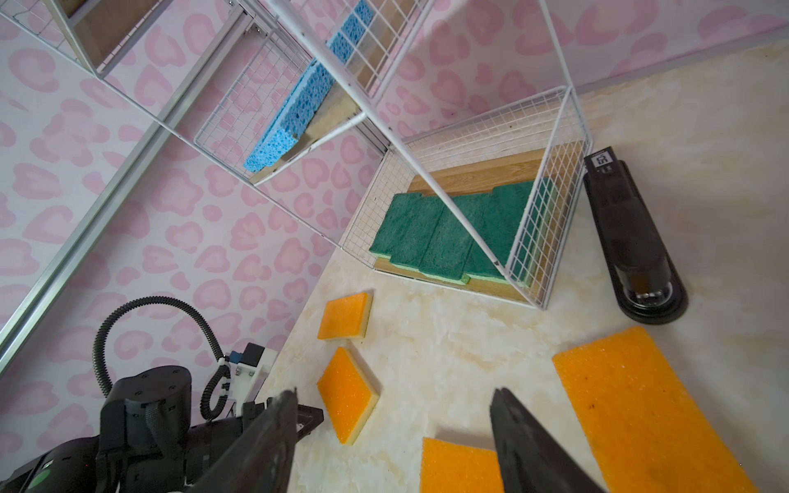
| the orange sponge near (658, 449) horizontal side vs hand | right |
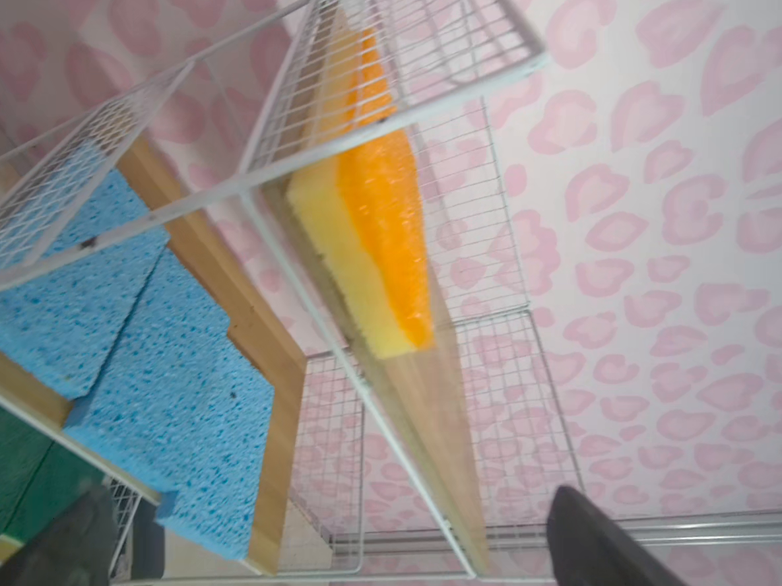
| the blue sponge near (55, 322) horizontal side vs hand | left |
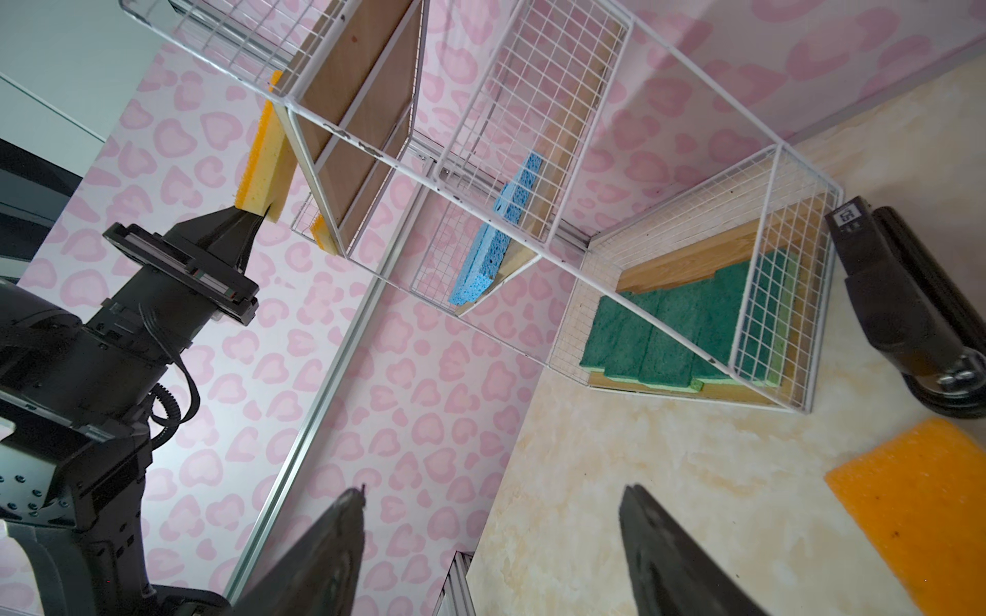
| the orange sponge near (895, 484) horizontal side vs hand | right |
